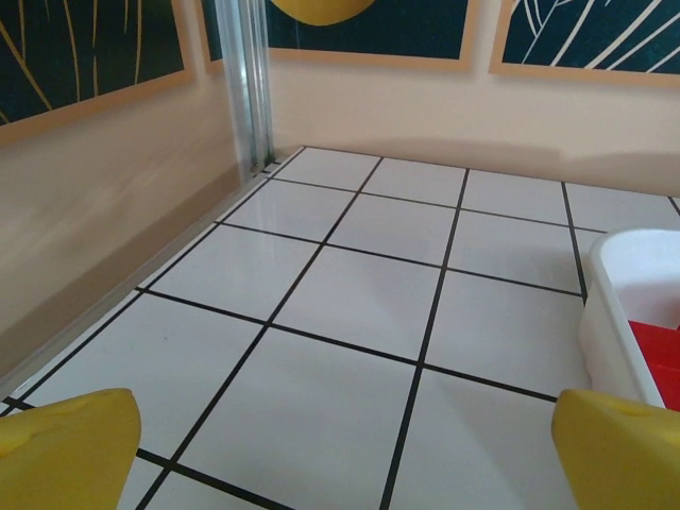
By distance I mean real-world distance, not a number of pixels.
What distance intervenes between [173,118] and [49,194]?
5.83 inches

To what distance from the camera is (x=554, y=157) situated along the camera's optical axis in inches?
17.53

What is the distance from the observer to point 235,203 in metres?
0.41

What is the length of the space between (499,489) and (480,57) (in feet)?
1.28

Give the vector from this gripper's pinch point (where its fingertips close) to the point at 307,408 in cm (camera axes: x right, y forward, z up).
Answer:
(-1.7, 12.8, -4.6)

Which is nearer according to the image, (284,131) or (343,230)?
(343,230)

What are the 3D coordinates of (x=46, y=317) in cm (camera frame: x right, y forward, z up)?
(-22.0, 31.4, -4.5)

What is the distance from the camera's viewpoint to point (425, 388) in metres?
0.23

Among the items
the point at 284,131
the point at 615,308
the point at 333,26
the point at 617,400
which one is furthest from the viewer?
the point at 284,131

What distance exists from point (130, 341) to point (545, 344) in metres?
0.26

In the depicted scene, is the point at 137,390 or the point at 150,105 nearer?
the point at 137,390

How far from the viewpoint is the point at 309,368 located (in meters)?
0.24

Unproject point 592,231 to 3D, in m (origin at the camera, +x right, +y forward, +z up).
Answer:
(0.224, 0.367, 0.023)

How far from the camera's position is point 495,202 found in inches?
16.14

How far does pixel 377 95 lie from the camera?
1.550 ft

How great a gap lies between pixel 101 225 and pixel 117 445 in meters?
0.31

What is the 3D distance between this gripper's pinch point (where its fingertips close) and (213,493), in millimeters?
129

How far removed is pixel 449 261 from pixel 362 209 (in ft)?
0.35

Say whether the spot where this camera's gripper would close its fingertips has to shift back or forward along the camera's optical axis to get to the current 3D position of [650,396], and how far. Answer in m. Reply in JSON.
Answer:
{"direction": "forward", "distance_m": 0.059}

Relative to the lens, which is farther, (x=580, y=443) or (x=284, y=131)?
(x=284, y=131)

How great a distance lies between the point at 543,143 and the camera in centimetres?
44.2

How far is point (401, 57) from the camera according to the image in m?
0.44

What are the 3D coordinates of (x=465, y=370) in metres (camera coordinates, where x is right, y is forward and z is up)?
(0.074, 0.243, -0.065)

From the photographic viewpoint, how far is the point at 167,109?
15.70 inches

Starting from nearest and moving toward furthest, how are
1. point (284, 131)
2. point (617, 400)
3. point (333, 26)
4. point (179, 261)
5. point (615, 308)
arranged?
point (617, 400) → point (615, 308) → point (179, 261) → point (333, 26) → point (284, 131)

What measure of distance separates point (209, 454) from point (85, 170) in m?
0.25

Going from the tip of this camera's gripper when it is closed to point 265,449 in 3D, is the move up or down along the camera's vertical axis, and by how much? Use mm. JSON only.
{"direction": "down", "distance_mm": 59}
